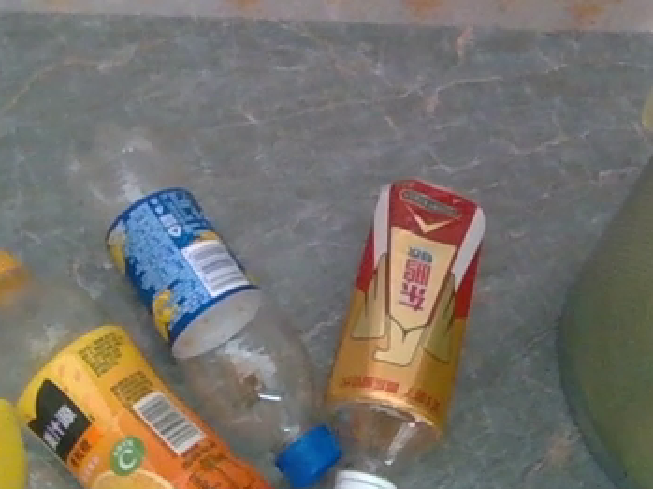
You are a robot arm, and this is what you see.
Q1. Sweeping your eyes across the image from right to left, which do you reach first, the blue-label bottle @ column 184, row 265 or the red-and-gold bottle @ column 408, row 321?
A1. The red-and-gold bottle

Q2. To tow the red-and-gold bottle @ column 408, row 321 farther from the blue-label bottle @ column 184, row 265, which way should the robot drag it, right or left?
A2. Right

Q3. If this photo were flipped upside down, would the orange-label bottle @ column 137, row 461 appear above the blue-label bottle @ column 184, row 265?
A3. Yes

Q4. Should someone behind the camera, looking the same way, grab the orange-label bottle @ column 137, row 461 with their right or left hand if they want to reach across their body?
A4. Right

